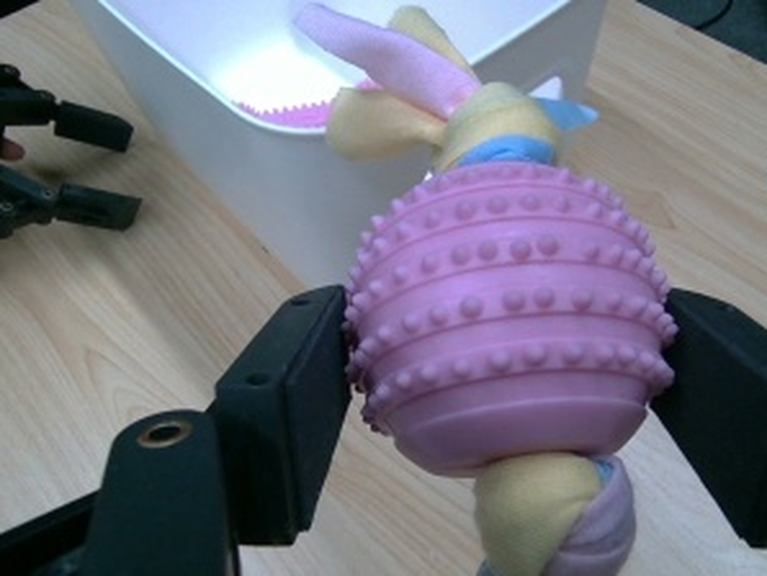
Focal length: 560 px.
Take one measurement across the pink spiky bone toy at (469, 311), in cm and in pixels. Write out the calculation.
True size ≈ 5.1 cm
Endpoints: (349, 330), (664, 281)
Size in pixels = √((664 − 349)² + (330 − 281)²) = 319 px
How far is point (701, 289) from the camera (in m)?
0.314
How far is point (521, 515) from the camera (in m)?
0.075
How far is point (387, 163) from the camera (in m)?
0.183
